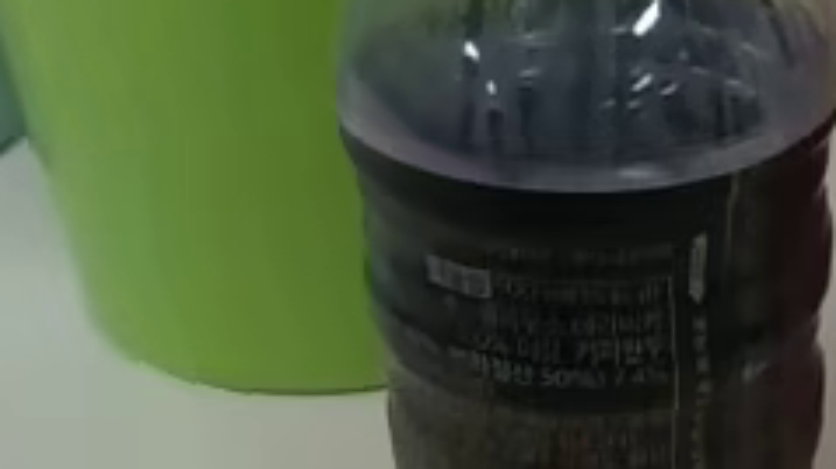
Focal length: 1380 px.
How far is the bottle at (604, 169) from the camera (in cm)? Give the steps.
True size: about 6.0 cm
Opposite edges: (355, 169), (827, 169)
Size in the image = 827 - 355 = 472 px
Distance from the camera = focal length * true size / size in the image = 1380 * 6.0 / 472 = 17.5 cm
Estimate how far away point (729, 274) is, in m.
0.172
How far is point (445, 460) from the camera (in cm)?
19.3
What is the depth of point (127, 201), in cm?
30.0
